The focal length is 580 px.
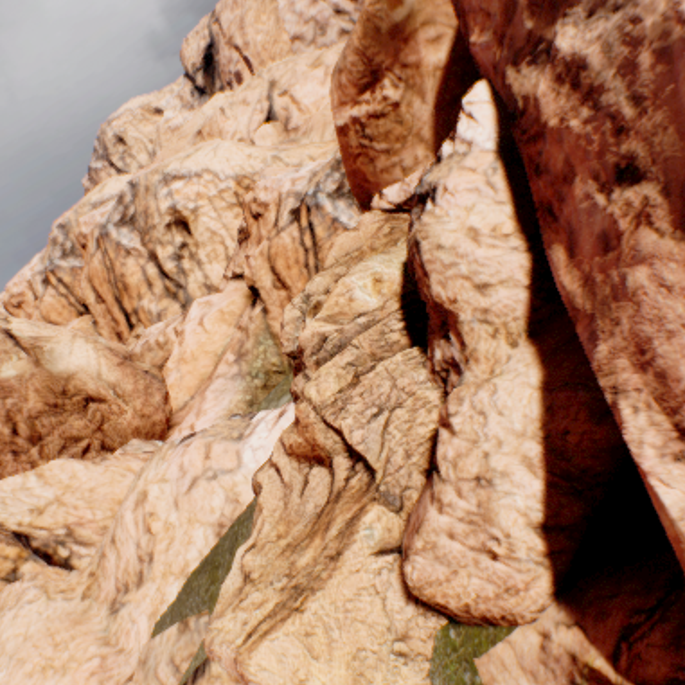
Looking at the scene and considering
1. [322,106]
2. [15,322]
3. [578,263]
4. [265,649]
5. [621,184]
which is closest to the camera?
[621,184]

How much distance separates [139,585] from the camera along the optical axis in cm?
1166

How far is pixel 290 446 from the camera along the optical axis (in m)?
8.39

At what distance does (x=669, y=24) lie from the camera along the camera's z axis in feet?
12.9

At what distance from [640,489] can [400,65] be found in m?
6.25

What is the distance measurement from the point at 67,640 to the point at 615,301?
40.2 ft

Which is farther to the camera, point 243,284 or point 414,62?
point 243,284

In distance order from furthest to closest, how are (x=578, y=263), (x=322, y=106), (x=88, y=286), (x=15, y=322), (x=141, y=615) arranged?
(x=322, y=106), (x=88, y=286), (x=15, y=322), (x=141, y=615), (x=578, y=263)

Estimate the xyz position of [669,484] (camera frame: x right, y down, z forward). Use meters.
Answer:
(1.85, 0.83, 3.66)

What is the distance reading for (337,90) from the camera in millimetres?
9165

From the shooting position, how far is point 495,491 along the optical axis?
5.36m

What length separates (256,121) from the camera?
5913 cm

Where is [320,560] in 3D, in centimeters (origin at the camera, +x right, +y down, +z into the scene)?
(-31, 271, 711)

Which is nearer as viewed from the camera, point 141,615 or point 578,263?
point 578,263

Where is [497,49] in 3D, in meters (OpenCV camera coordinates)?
(1.54, -3.04, 6.43)

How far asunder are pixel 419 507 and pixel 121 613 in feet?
28.0

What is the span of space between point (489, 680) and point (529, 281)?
3.74m

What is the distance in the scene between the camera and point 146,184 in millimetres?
45360

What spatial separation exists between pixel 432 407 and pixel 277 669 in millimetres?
3695

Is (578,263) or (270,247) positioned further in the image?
(270,247)

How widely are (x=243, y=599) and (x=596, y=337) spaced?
20.2ft

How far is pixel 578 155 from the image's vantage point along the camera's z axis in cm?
485

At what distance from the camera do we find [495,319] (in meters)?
5.98
